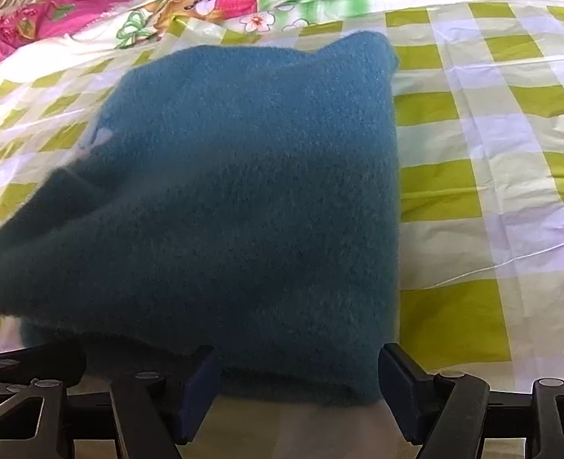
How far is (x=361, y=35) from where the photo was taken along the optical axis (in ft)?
1.087

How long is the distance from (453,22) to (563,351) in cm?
43.7

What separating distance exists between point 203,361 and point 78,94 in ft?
1.948

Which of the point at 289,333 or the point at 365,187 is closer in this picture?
the point at 289,333

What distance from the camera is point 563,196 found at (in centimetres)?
25.5

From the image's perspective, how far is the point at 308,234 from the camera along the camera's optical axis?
197 millimetres

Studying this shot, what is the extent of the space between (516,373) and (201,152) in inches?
7.54

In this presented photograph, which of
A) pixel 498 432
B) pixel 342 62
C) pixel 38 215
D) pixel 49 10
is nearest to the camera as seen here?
pixel 498 432

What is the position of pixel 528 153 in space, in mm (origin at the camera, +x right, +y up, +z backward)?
(178, 56, -292)

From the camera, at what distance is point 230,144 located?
235 millimetres

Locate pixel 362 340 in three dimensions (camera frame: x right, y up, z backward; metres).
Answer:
(0.034, -0.047, -0.187)

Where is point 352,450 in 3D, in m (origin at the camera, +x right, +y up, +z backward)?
(0.030, -0.097, -0.181)

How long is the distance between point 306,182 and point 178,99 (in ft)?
0.432

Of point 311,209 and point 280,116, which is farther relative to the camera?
point 280,116

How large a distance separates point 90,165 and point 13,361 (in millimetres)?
151

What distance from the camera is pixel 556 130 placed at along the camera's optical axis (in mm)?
304

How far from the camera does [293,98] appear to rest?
26.2cm

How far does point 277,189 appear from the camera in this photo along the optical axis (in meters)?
0.207

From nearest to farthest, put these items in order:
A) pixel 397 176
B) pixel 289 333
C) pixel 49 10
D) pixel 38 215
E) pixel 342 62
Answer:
pixel 289 333
pixel 38 215
pixel 397 176
pixel 342 62
pixel 49 10

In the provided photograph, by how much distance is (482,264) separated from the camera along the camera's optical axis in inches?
9.32

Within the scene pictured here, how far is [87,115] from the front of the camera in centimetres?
50.1

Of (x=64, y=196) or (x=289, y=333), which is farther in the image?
(x=64, y=196)

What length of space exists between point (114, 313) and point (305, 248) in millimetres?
87
